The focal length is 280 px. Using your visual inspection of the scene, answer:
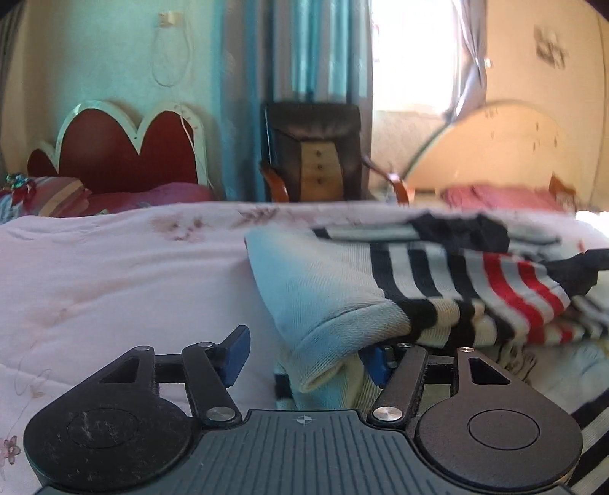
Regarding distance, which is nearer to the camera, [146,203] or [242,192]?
[146,203]

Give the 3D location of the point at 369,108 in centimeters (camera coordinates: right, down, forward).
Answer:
(33.3, -80.3, 127.9)

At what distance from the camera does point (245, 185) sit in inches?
56.96

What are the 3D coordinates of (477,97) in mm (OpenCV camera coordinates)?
(1053, -1015, 1270)

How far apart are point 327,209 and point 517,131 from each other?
1942mm

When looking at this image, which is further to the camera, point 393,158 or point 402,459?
point 393,158

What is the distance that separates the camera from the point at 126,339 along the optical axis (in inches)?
7.47

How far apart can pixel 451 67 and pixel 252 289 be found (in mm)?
1847

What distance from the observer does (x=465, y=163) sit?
1525 millimetres

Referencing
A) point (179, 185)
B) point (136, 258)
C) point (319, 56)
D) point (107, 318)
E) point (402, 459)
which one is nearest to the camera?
point (402, 459)

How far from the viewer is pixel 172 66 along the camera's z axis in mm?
1144

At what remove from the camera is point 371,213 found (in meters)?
0.38

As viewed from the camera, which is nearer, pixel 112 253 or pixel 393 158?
pixel 112 253

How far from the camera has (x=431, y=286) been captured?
9.25 inches

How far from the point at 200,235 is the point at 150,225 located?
0.294 feet

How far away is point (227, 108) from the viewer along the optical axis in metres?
1.24

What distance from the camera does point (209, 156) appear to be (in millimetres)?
1418

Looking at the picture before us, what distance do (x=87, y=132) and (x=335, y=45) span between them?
4.834 feet

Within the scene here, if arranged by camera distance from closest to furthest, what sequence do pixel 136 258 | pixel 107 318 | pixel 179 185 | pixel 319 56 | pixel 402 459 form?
pixel 402 459
pixel 107 318
pixel 136 258
pixel 319 56
pixel 179 185

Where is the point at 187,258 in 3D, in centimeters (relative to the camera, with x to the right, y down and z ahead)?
(-12.4, -0.7, 28.5)

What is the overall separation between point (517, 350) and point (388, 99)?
160.3 centimetres

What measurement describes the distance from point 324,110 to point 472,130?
981 mm

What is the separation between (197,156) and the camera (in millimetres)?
1388
